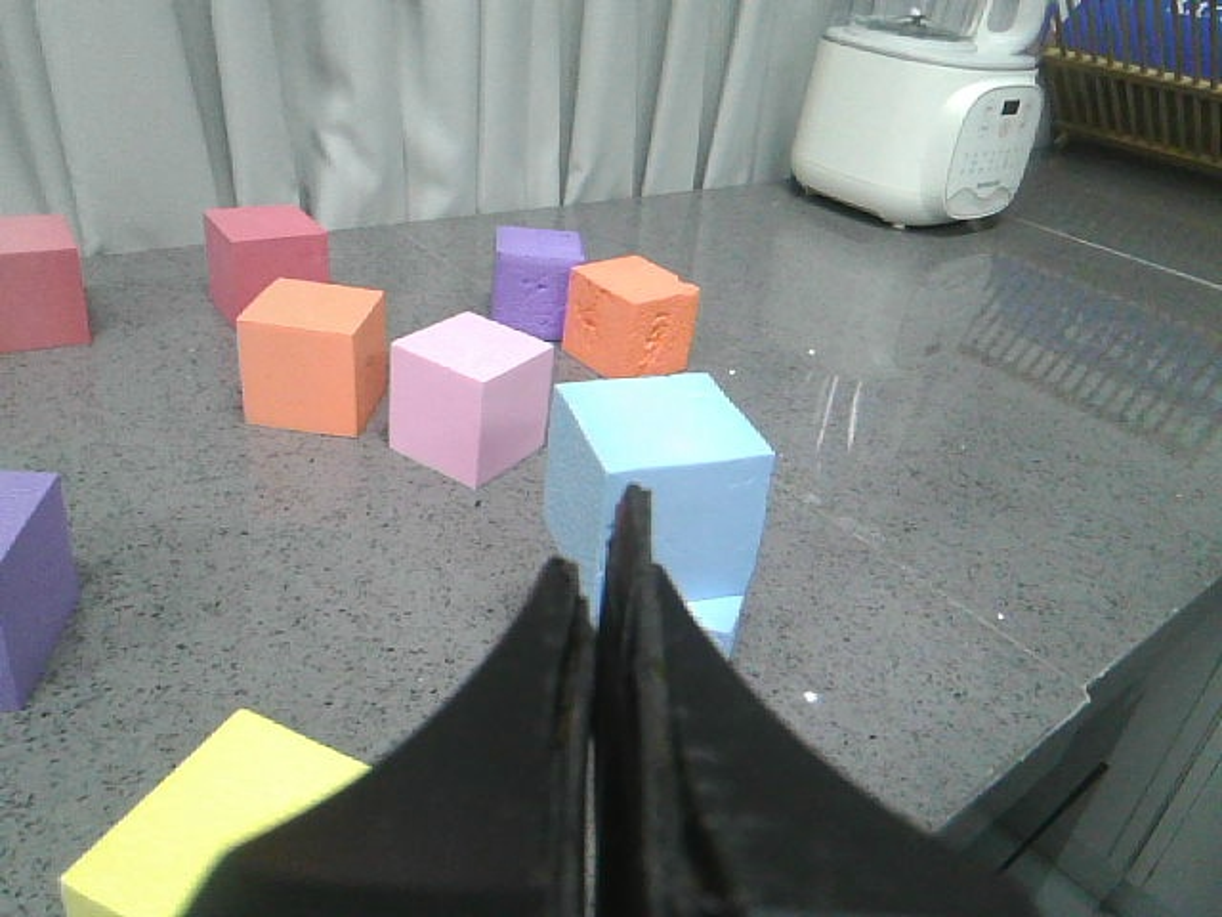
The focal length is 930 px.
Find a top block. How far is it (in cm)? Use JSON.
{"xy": [256, 243], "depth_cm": 57.4}
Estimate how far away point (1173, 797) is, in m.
1.098
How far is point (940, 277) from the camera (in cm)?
86.2
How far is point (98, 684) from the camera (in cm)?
34.2
